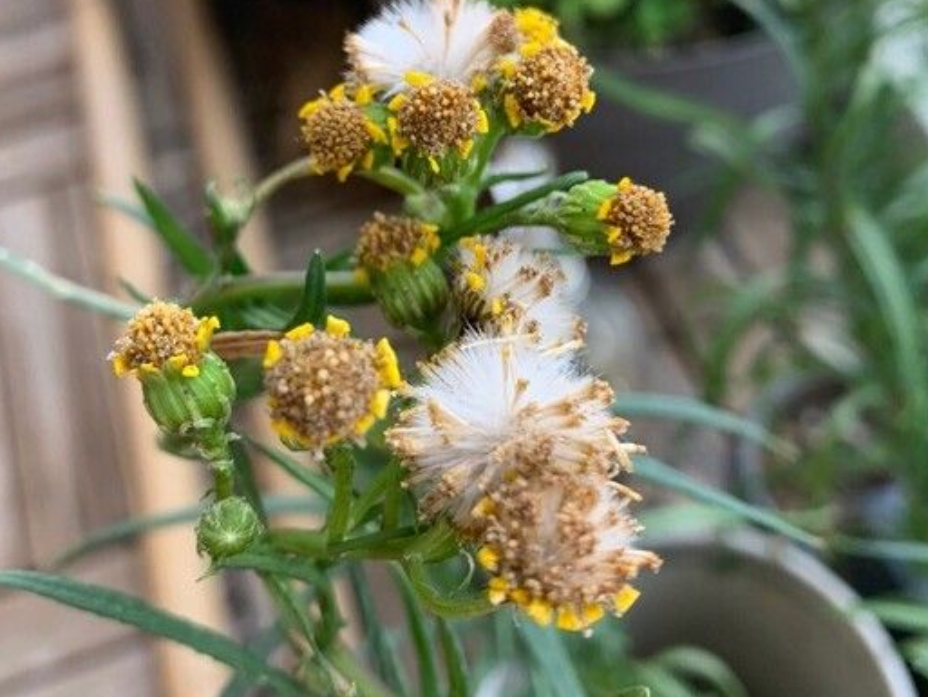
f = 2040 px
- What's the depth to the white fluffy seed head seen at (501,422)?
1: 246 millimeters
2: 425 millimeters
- 1
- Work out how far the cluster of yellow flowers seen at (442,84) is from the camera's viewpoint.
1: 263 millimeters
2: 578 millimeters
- 1
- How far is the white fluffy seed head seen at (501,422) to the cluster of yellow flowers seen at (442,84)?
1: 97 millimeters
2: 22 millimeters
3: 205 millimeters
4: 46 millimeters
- 4
